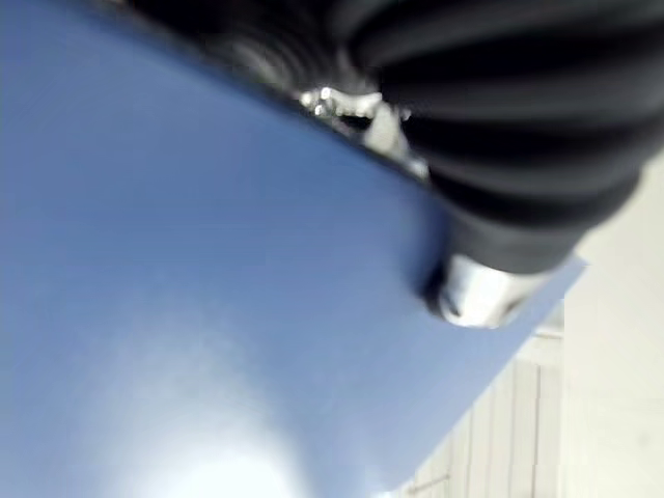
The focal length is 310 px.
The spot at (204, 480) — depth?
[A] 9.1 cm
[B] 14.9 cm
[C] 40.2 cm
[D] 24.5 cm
[A]
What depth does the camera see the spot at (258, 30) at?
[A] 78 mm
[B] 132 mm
[A]
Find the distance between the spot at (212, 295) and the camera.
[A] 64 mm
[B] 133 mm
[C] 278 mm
[A]
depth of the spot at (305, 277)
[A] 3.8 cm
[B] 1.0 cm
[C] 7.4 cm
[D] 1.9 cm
[C]
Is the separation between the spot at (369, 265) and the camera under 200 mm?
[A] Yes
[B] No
[A]
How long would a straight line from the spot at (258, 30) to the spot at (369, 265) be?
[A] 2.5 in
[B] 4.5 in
[A]
